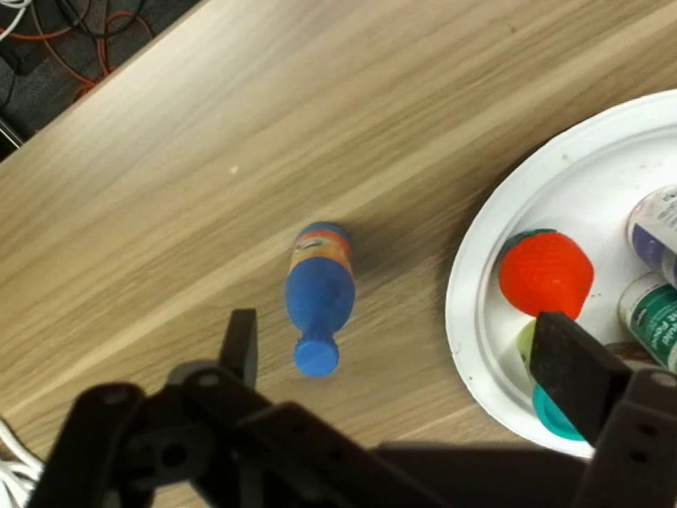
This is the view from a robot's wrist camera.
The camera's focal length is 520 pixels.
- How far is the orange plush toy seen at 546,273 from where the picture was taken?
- 0.255 metres
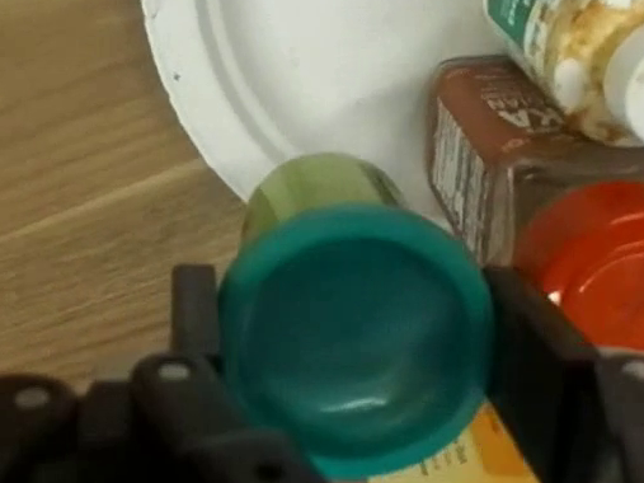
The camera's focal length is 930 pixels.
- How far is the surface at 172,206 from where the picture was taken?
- 0.308 metres
